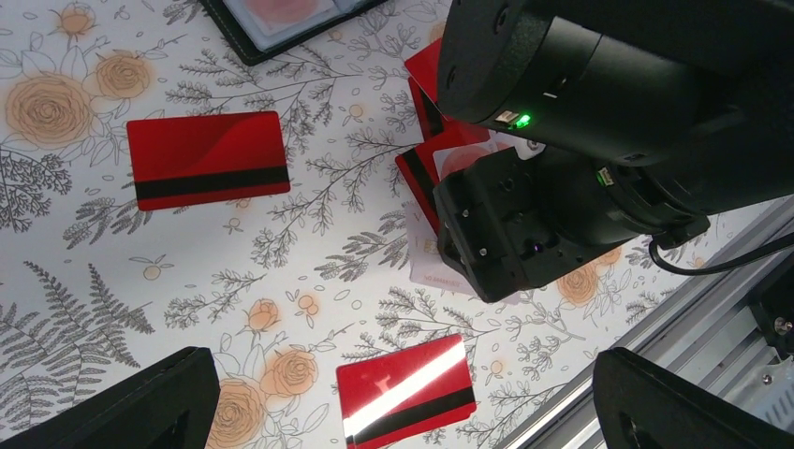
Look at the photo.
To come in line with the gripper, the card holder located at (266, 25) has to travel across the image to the right.
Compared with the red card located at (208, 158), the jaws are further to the right in the image.
